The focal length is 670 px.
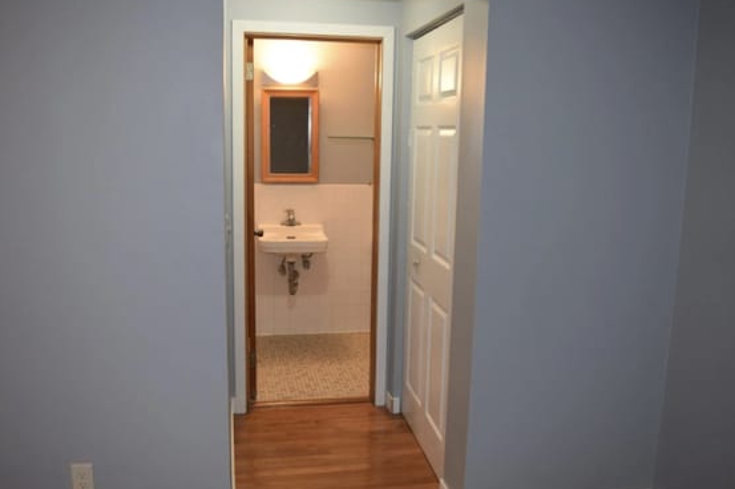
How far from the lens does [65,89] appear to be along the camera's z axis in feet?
7.01

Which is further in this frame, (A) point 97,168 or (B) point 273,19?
(B) point 273,19

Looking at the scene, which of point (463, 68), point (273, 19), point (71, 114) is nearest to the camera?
point (71, 114)

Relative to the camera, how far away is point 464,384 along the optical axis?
264 centimetres

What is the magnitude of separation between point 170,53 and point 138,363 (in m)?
1.05

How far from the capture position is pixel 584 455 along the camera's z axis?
9.03ft

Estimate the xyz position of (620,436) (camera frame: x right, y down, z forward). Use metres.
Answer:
(1.04, 0.79, 2.77)

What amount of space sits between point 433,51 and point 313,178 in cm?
194

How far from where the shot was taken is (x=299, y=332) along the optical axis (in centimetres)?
517

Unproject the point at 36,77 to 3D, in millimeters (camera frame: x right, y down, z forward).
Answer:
(-1043, -526, 2117)

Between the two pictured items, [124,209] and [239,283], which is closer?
[124,209]

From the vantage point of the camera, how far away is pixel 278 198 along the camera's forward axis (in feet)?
16.0

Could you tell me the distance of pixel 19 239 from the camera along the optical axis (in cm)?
219

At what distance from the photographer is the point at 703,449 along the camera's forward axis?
2541 millimetres

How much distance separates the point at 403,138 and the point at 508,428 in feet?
5.31

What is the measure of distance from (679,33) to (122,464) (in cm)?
257

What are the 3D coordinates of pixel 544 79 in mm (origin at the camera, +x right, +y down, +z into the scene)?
(642, -601, 2458)

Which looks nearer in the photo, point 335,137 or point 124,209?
point 124,209

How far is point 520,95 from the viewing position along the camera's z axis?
8.02 feet

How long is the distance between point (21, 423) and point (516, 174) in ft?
6.37

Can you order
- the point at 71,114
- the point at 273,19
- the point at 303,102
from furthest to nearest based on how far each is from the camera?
1. the point at 303,102
2. the point at 273,19
3. the point at 71,114

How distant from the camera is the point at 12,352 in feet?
7.35

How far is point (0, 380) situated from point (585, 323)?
2127 millimetres
